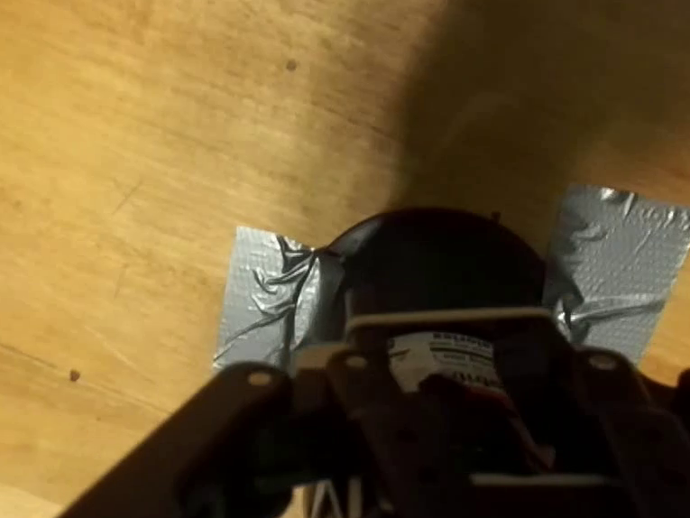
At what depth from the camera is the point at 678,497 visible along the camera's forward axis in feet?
0.282

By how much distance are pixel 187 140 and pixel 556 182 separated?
0.443 ft

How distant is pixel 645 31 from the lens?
21.7 centimetres

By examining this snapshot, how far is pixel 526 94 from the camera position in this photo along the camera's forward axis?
227 mm

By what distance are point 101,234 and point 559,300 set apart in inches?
7.10

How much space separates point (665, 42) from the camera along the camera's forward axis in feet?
0.714

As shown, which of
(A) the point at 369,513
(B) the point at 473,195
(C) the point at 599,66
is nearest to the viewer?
(A) the point at 369,513

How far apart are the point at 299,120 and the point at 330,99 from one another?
0.013 metres

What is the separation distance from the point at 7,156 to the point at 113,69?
57mm

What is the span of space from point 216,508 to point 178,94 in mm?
172

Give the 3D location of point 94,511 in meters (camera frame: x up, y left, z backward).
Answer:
(-0.033, 0.033, -0.086)

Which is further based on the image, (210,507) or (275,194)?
(275,194)

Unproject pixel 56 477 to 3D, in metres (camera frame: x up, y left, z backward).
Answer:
(-0.104, 0.137, -0.312)

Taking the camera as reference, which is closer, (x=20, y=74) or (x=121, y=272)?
(x=20, y=74)

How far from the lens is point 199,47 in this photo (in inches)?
8.98

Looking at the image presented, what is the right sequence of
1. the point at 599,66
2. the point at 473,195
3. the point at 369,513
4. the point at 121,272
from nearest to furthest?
the point at 369,513, the point at 599,66, the point at 473,195, the point at 121,272

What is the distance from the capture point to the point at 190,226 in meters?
0.256

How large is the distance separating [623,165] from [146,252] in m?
0.181

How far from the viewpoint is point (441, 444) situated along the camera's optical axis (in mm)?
96

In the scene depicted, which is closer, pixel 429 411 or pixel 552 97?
pixel 429 411

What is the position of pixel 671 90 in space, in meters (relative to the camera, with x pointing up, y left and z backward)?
(0.056, -0.109, -0.224)

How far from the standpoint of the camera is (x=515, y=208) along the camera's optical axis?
24.4cm

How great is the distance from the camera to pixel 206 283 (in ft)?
0.871
